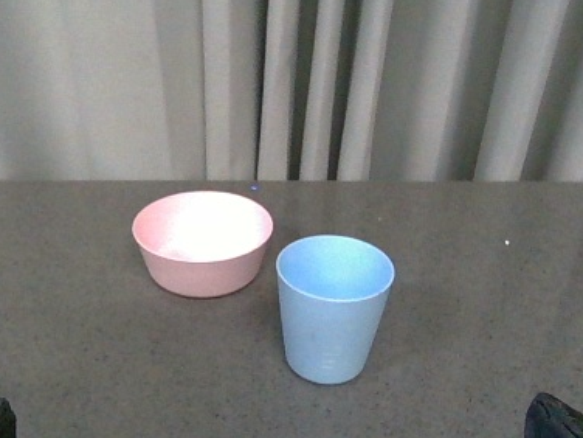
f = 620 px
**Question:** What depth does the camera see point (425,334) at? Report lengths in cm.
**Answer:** 49.2

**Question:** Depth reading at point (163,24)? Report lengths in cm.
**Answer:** 63.7

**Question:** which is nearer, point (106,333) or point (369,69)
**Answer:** point (106,333)

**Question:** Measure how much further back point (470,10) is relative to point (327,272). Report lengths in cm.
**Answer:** 19.0

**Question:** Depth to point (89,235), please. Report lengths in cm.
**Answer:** 60.7

